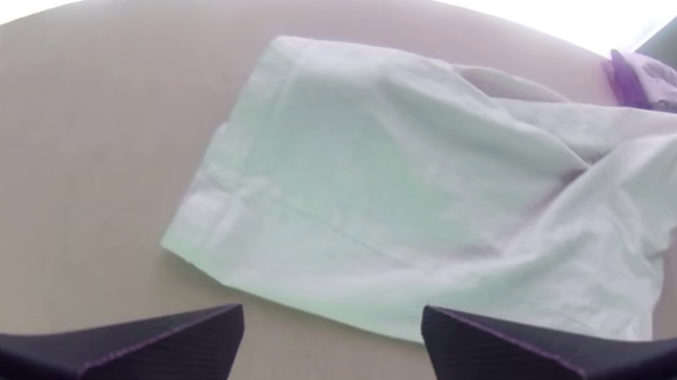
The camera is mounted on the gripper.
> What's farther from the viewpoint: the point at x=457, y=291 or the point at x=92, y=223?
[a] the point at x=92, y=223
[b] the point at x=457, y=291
[b] the point at x=457, y=291
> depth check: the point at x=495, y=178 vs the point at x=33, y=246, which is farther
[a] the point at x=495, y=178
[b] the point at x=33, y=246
[a] the point at x=495, y=178
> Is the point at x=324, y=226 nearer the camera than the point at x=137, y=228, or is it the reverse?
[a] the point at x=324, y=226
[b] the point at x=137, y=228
[b] the point at x=137, y=228
